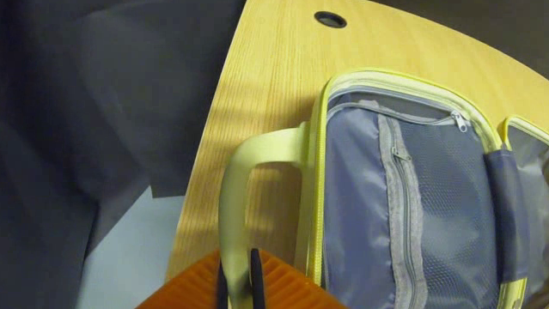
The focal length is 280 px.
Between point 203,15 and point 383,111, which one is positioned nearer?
point 383,111

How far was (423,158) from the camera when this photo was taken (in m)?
0.235

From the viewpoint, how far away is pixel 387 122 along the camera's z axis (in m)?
0.239

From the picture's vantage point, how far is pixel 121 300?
2.489 ft

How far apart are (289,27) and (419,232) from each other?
0.321m

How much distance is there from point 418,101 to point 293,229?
178 mm

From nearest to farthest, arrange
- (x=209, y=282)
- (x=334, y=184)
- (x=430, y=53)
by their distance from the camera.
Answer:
(x=209, y=282) → (x=334, y=184) → (x=430, y=53)

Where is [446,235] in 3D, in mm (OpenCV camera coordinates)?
(158, 85, 205)

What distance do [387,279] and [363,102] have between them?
17.1 centimetres

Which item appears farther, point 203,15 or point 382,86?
point 203,15

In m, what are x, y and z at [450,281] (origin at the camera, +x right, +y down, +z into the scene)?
(0.156, 0.125, 0.178)

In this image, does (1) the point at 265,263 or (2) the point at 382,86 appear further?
(2) the point at 382,86

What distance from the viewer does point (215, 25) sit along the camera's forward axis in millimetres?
484

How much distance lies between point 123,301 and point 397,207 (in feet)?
3.332

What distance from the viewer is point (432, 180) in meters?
0.229

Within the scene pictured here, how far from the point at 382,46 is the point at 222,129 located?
0.997 feet

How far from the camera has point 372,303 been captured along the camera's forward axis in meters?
0.167

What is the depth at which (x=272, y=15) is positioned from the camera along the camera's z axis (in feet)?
1.155

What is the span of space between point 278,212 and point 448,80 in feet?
1.237

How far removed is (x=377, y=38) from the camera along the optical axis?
0.382 metres

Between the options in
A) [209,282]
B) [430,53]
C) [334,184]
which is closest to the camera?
[209,282]

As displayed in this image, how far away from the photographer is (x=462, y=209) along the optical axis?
22.4 centimetres

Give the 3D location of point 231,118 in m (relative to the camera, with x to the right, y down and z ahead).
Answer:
(-0.038, -0.036, 0.237)
